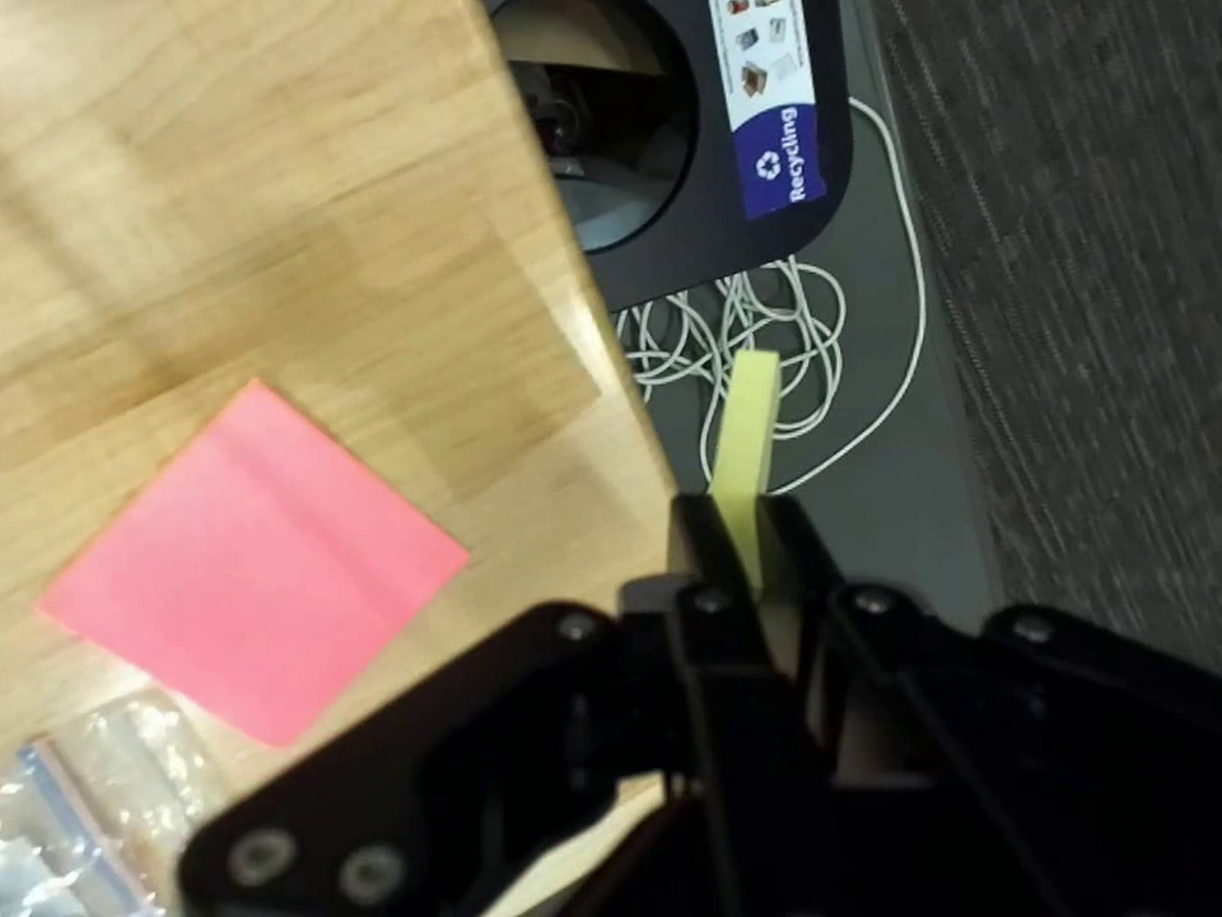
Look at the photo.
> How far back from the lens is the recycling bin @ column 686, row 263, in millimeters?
roughly 760 millimeters
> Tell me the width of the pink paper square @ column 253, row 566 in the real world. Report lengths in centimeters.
roughly 7.8 centimeters
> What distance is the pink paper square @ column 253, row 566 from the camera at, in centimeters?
roughly 24.3 centimeters
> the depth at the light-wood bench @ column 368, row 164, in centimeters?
roughly 22.4 centimeters
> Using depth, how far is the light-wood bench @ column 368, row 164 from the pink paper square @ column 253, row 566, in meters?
roughly 0.106 meters
